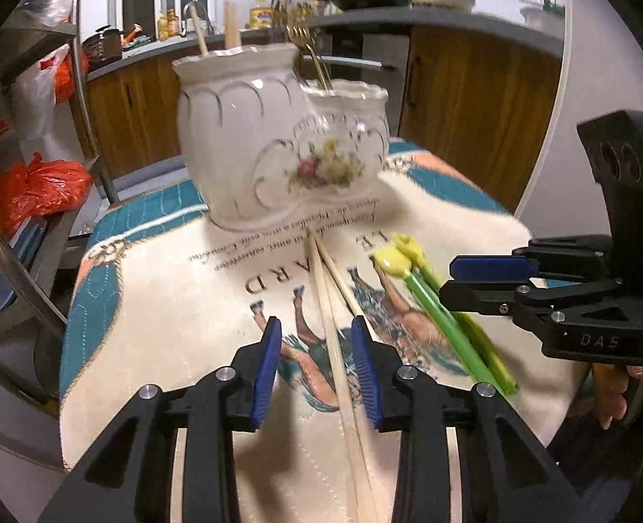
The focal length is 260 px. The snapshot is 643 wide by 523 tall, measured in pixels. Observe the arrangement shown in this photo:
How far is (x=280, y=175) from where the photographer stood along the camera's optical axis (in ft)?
0.547

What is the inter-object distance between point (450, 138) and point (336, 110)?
51.0cm

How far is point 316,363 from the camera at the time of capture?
12.5cm

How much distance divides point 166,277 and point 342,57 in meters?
0.937

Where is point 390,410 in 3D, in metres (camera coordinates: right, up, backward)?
(0.020, -0.043, -0.065)

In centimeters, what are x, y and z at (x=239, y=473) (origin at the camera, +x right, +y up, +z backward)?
(-3.5, -9.3, -8.2)

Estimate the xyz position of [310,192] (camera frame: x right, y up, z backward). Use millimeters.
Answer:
(-9, 57, -210)

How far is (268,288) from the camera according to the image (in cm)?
15.8

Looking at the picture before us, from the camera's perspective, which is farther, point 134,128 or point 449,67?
point 134,128

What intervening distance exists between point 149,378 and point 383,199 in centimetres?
23.1

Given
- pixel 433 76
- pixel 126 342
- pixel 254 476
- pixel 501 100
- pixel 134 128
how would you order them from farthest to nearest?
pixel 134 128 → pixel 433 76 → pixel 501 100 → pixel 126 342 → pixel 254 476

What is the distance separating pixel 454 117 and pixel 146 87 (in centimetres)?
144.3

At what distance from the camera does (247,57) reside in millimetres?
107

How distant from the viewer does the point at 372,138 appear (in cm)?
18.2

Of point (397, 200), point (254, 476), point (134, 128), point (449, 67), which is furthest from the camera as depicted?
point (134, 128)

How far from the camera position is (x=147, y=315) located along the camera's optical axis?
136mm

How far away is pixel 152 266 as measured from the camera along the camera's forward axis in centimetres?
16.4

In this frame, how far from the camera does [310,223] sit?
0.204m

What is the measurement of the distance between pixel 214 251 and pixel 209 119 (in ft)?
0.303

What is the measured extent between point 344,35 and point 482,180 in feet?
2.213

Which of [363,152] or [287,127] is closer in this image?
[287,127]

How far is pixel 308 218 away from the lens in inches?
8.19
